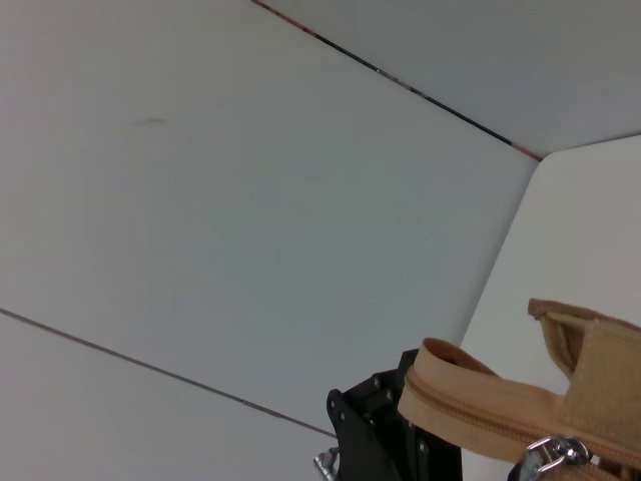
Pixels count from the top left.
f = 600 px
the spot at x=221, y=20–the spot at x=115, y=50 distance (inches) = 4.5
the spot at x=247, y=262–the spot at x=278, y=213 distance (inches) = 2.5
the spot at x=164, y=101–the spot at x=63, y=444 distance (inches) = 14.3
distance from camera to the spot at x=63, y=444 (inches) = 24.4
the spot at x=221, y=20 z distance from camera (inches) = 25.4
